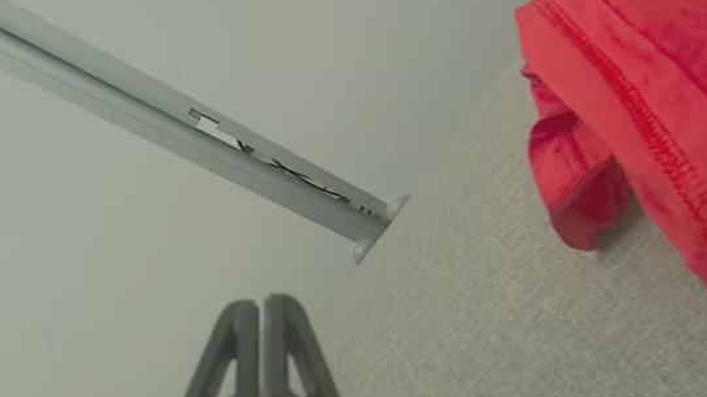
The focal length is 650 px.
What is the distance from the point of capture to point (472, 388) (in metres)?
0.283

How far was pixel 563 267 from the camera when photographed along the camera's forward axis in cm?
27.4

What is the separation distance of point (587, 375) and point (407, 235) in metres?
0.209

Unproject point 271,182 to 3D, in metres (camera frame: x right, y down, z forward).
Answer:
(-0.102, -0.020, 0.777)

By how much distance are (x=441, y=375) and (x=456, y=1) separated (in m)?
0.495

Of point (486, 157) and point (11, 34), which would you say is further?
point (11, 34)

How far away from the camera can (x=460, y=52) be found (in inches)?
28.69

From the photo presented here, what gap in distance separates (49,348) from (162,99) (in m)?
0.392

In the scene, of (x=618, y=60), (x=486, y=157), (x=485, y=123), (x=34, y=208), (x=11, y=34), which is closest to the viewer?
(x=618, y=60)

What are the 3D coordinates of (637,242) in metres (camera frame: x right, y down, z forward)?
(0.099, 0.016, 0.247)

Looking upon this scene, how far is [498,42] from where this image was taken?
28.67 inches

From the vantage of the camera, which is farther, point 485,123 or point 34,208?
point 34,208

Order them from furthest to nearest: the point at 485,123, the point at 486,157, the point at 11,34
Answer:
the point at 11,34 > the point at 485,123 > the point at 486,157

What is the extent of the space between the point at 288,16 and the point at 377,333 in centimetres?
41.3

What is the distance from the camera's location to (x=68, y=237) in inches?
30.12

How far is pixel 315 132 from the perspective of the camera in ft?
2.450

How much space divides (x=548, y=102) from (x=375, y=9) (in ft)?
1.519

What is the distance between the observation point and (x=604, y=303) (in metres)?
0.246

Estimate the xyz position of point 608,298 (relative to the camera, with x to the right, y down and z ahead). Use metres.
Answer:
(0.090, 0.036, 0.245)

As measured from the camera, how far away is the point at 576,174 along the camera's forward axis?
24.1 cm

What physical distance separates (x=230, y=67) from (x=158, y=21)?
0.089 meters

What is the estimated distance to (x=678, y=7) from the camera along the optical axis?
0.624 ft

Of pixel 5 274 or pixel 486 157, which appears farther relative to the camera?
pixel 5 274
